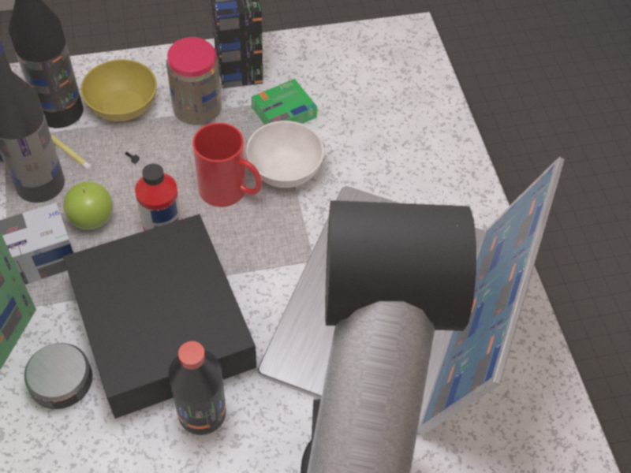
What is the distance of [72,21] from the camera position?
246.2cm

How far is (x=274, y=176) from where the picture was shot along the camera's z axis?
1401 mm

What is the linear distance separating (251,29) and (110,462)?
0.70 meters

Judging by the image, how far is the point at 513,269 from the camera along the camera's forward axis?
111.4 centimetres

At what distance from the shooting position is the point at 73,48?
7.887 feet

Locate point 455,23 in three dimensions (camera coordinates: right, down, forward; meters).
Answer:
(0.398, -0.606, 2.512)

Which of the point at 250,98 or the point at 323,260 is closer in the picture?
the point at 323,260

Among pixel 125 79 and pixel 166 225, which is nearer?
pixel 166 225

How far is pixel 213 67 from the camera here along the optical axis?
138.2 cm

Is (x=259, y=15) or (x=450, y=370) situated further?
(x=259, y=15)

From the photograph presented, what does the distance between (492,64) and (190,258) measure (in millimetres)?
1452

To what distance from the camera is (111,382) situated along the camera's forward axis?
112.6 cm

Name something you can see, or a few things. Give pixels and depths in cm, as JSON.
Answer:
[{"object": "box", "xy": [284, 104], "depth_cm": 145.4}, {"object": "can", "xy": [58, 375], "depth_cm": 116.5}]

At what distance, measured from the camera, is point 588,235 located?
6.938ft

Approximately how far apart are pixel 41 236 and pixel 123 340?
0.673ft

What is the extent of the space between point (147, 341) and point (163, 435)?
0.410 feet

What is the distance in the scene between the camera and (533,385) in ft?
4.00

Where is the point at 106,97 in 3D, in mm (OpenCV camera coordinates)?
(-351, -233, 1481)
